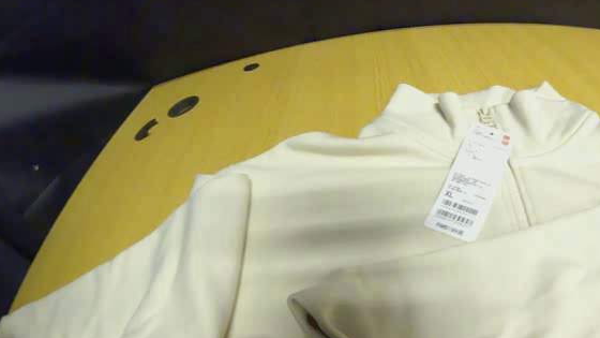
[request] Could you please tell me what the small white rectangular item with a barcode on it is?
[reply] It is a paper tag.
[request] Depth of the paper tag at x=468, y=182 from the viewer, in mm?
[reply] Approximately 247 mm
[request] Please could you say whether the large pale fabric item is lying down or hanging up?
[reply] Lying down
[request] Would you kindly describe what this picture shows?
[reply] A cream-coloured garment with a high collar and a paper tag lies on a light wooden table with a few dark round features near its far edge.
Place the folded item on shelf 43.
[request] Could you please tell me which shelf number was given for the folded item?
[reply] The folded item should go on shelf 43.
